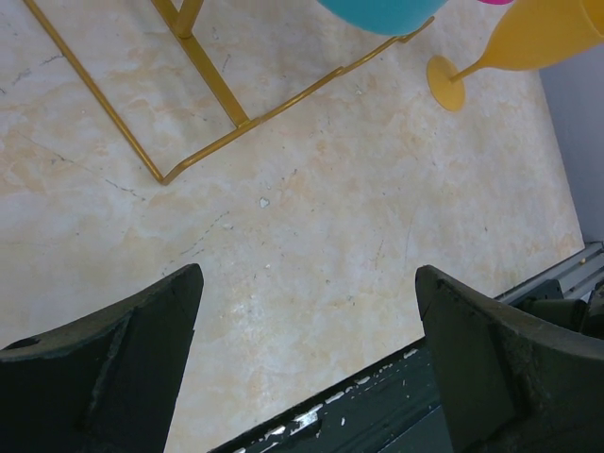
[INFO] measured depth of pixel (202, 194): 27.7 cm
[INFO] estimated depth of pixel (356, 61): 39.0 cm
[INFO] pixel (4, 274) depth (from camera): 20.7 cm
